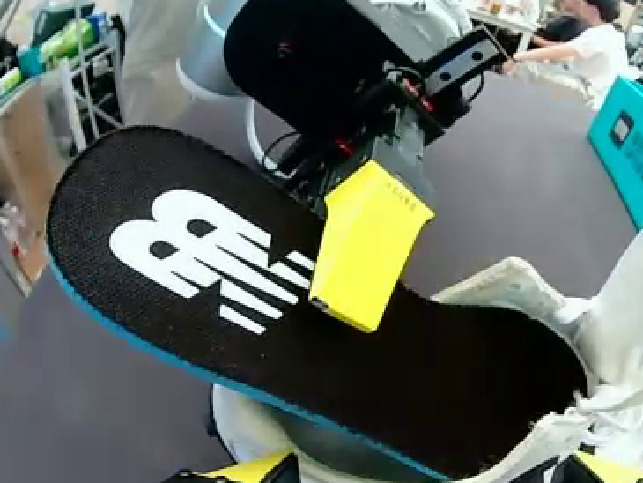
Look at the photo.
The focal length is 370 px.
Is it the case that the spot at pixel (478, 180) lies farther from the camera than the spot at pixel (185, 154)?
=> yes
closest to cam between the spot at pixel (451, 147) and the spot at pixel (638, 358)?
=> spot at pixel (638, 358)
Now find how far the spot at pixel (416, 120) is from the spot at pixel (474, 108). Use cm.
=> 48.4
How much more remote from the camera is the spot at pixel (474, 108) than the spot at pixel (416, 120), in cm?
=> 40.6
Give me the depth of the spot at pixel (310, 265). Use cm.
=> 9.8
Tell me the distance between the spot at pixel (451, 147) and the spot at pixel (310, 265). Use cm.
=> 39.2
